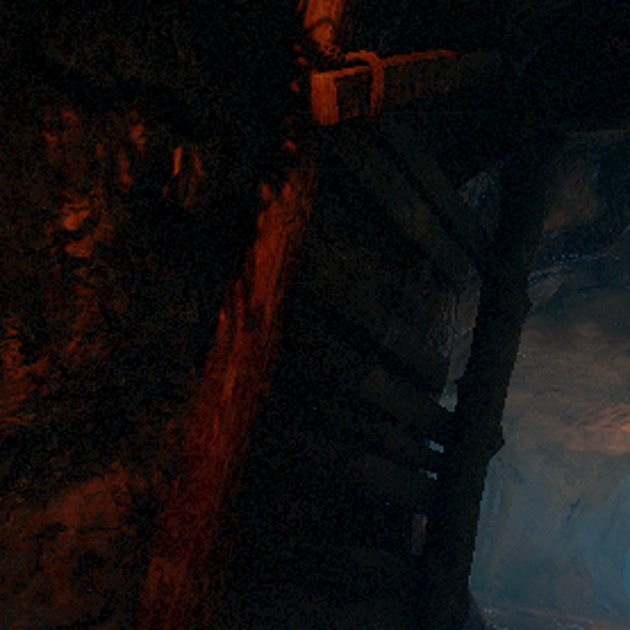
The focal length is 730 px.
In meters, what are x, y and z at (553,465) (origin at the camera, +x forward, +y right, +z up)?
(21.24, 7.22, -4.60)

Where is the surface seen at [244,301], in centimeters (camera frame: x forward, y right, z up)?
(297, -28, 3)

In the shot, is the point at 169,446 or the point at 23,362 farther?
the point at 169,446

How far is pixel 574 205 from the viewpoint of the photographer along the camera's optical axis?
700 centimetres

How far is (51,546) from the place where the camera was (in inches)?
130

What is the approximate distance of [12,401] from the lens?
9.60 ft

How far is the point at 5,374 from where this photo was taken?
2866 millimetres

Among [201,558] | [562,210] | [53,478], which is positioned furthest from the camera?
[562,210]

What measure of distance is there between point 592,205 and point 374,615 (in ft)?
15.4

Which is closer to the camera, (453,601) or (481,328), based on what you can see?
(453,601)

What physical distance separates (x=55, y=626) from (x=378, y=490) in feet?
6.23

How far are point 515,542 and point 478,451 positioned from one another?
17818 mm

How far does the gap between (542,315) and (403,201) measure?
765 centimetres

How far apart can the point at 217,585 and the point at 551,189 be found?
534cm

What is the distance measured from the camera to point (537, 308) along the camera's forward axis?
10.3 metres

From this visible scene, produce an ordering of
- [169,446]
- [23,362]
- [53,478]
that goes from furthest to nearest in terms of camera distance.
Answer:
[169,446]
[53,478]
[23,362]

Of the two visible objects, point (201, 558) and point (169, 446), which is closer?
point (201, 558)

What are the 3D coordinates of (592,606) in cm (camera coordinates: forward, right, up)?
(2039, 836, -878)

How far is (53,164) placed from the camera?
280 centimetres

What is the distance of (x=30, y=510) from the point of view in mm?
3240

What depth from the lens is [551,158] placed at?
5463 mm

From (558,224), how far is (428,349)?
321cm

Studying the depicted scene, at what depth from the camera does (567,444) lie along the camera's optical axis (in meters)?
18.5
